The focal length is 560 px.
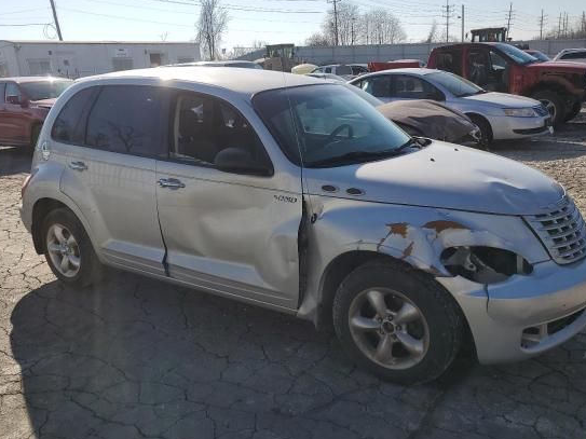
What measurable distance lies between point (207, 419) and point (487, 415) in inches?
58.8

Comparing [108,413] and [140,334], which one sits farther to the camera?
[140,334]

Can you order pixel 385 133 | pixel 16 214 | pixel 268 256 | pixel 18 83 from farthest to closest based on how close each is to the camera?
pixel 18 83
pixel 16 214
pixel 385 133
pixel 268 256

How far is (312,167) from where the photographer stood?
3373 millimetres

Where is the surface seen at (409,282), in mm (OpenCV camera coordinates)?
(624, 335, 2984)

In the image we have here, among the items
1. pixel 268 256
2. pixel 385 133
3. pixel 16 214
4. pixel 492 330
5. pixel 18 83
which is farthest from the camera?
pixel 18 83

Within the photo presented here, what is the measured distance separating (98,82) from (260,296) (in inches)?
89.6

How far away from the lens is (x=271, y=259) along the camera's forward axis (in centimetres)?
344

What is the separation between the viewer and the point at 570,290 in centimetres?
292

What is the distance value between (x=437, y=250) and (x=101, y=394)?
2119 mm

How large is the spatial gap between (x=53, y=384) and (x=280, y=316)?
160cm

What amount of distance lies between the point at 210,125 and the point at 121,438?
6.67ft

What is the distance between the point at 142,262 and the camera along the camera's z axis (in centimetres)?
417

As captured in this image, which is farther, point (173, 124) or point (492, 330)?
point (173, 124)

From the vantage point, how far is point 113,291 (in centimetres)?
485

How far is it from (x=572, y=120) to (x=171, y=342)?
1305cm

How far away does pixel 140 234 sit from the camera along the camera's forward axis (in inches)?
163

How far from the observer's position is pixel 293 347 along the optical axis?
3.77 m

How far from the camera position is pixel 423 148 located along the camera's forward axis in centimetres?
401

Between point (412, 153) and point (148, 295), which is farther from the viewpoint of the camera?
point (148, 295)

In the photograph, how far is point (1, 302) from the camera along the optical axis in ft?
15.5

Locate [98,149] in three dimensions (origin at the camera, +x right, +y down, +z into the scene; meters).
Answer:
(-1.50, -0.54, 4.33)

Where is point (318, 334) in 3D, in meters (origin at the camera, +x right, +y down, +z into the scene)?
(0.18, 0.81, 3.93)
